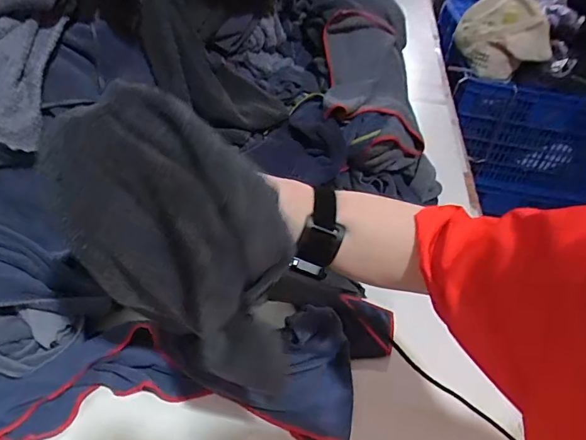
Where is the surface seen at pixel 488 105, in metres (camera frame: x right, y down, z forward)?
(0.569, -0.334, 1.326)

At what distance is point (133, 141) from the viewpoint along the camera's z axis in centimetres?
31.0

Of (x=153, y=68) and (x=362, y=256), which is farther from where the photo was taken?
(x=153, y=68)

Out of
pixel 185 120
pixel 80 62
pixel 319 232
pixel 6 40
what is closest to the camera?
pixel 185 120

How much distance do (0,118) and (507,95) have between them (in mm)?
1248

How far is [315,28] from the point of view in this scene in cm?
87.6

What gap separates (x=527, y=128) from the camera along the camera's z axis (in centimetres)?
136.0

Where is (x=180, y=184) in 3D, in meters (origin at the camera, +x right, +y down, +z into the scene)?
(-0.082, -0.026, 0.320)

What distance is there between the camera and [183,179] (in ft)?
1.045

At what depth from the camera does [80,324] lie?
20.40 inches

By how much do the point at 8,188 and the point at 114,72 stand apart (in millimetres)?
209

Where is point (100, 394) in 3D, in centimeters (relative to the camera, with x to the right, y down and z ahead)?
(-22.5, 20.3, 51.0)

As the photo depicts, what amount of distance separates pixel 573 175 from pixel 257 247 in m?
1.508

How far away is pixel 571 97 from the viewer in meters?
1.280

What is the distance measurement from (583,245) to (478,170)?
1330 mm

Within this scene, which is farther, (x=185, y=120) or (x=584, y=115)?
(x=584, y=115)

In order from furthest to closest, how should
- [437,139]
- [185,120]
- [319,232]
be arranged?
[437,139] → [319,232] → [185,120]

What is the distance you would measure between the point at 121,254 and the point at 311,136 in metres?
0.421

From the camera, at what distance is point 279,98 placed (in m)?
0.795

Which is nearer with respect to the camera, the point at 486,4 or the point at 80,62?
the point at 80,62

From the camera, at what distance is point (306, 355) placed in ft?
1.763

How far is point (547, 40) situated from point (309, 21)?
2.389 ft

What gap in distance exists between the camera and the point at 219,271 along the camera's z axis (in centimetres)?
34.2
